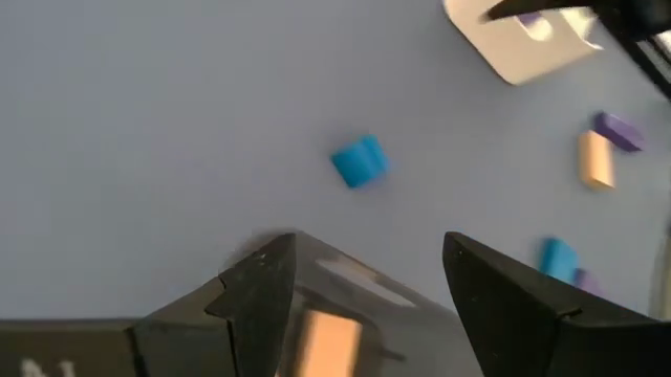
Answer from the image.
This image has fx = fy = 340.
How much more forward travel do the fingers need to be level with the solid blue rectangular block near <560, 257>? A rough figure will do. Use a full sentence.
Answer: Looking down the gripper's axis, the fingertips are behind the solid blue rectangular block near <560, 257> by 17 cm.
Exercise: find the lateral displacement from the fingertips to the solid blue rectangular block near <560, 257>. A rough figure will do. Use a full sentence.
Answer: The left/right gap between the gripper fingers and the solid blue rectangular block near <560, 257> measures 19 cm right.
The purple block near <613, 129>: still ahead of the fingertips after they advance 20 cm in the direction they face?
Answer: yes
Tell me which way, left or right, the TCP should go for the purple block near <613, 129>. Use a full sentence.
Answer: To grasp the purple block near <613, 129>, the jaws have to slide right.
